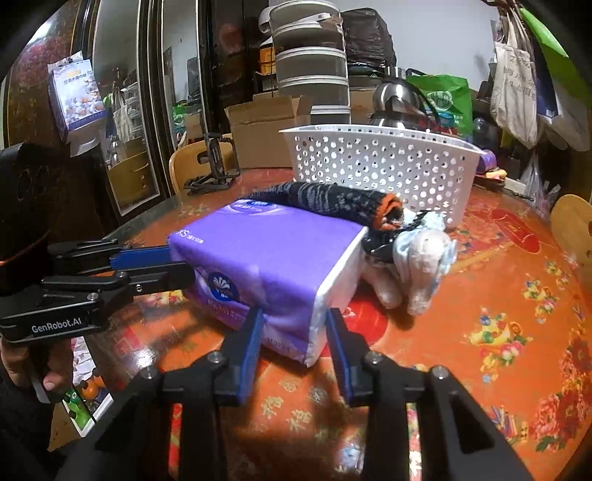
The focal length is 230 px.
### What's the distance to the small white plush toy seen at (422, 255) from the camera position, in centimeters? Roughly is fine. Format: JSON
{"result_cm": 13}

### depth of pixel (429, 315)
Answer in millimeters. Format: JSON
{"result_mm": 170}

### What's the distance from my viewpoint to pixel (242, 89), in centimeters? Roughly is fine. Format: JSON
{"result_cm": 105}

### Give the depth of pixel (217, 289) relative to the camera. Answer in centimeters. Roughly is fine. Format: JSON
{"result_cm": 13}

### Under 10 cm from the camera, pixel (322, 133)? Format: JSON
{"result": false}

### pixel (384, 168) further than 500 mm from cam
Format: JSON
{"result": false}

